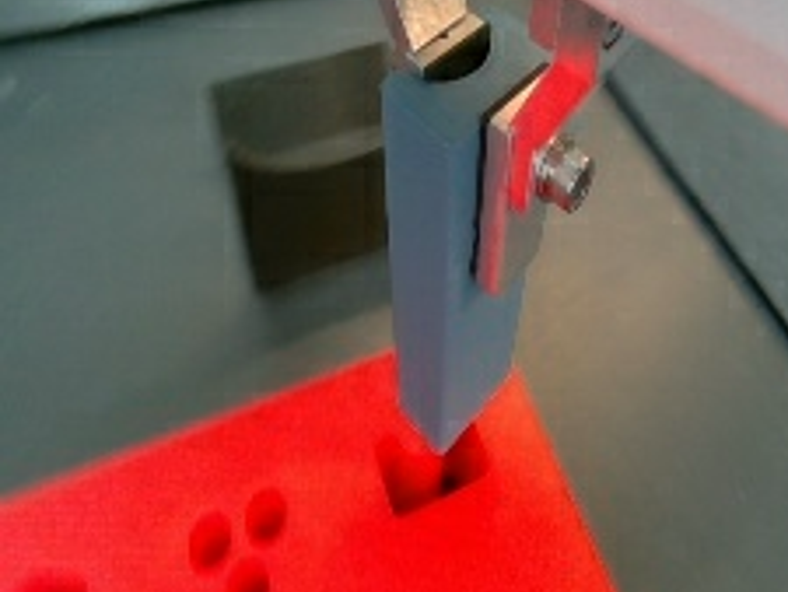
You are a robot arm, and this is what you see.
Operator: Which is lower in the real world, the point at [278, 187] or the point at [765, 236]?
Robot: It's the point at [765, 236].
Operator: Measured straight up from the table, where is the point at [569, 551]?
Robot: Its height is 4.9 cm.
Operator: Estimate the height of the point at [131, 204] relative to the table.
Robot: It's 0.0 cm up.
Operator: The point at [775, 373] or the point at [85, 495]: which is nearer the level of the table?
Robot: It's the point at [775, 373].
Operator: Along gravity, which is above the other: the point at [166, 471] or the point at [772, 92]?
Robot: It's the point at [772, 92].
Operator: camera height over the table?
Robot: The camera is at 24.4 cm.
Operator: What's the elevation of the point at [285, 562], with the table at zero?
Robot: It's 5.0 cm up.
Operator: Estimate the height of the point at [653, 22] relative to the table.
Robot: It's 20.9 cm up.
